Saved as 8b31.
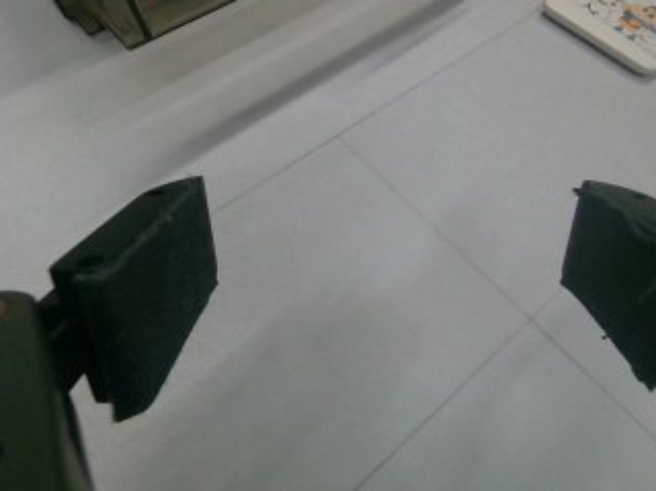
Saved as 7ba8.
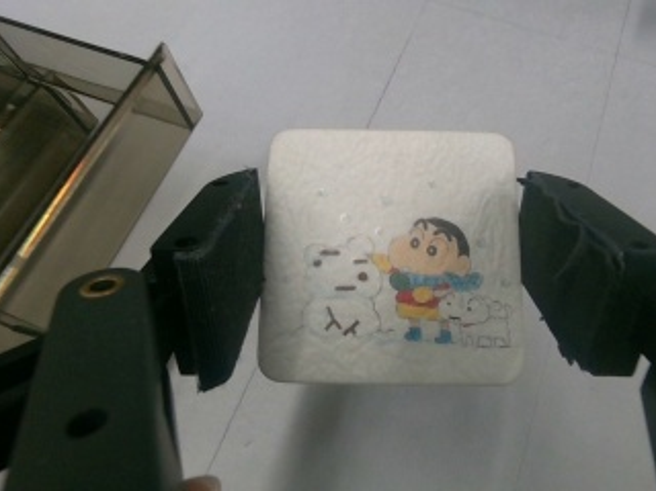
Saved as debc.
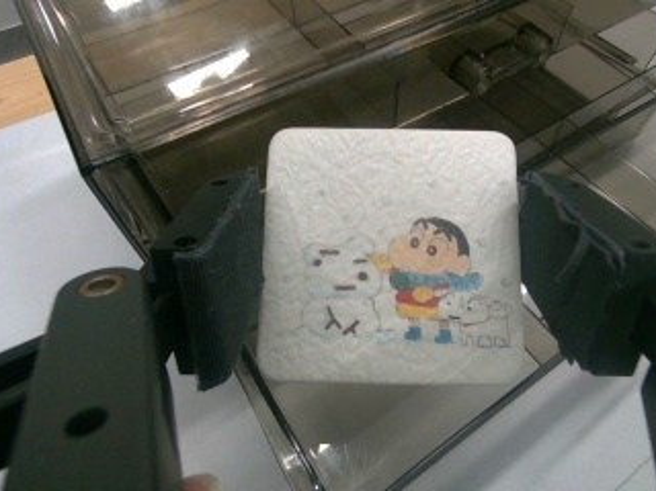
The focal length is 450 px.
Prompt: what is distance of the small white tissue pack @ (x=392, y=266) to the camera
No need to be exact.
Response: About 9 centimeters.

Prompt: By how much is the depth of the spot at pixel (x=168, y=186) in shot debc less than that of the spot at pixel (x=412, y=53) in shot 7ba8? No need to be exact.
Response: 9 centimeters.

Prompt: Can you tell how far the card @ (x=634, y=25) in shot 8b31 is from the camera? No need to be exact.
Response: About 18 centimeters.

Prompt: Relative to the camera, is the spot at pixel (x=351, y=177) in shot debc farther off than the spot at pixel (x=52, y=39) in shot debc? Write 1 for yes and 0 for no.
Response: 0

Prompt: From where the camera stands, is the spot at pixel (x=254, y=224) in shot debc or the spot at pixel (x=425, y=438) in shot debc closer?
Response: The spot at pixel (x=254, y=224) in shot debc.

